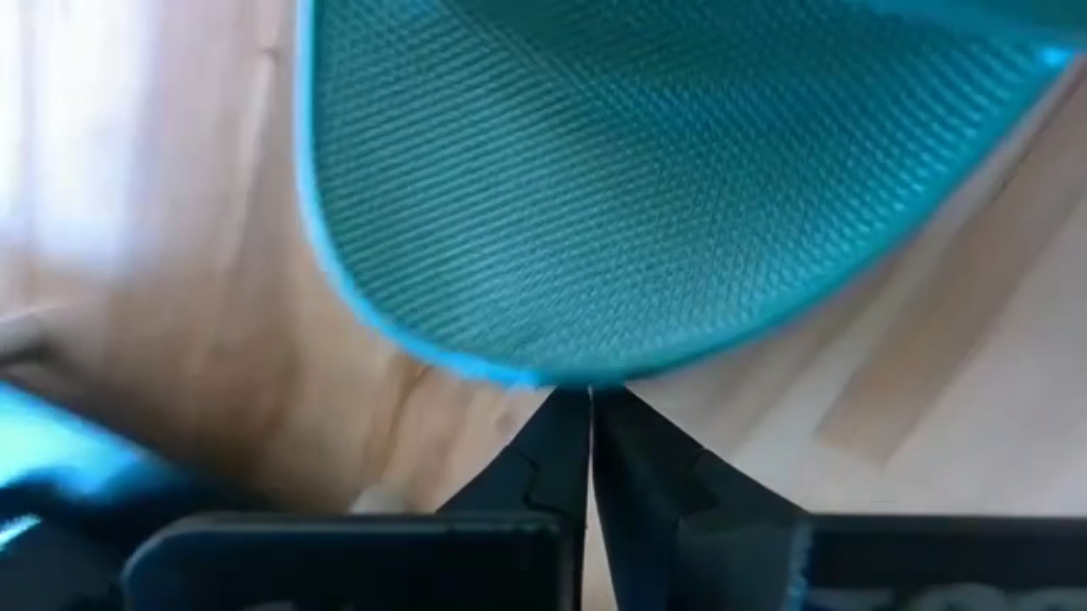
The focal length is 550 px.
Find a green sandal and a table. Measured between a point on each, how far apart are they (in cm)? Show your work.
Green sandal: at (646, 170), depth ≈ 10.3 cm
Table: at (206, 341), depth ≈ 13.6 cm
Offset across the image ≈ 10.9 cm
Depth offset = 13.6 − 10.3 = 3.3 cm
Total distance = √(offset across the image² + depth offset²) = √(10.9² + 3.3²) = 11.4 cm
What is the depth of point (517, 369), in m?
0.105
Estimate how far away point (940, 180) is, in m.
0.094
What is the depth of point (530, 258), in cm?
10.7
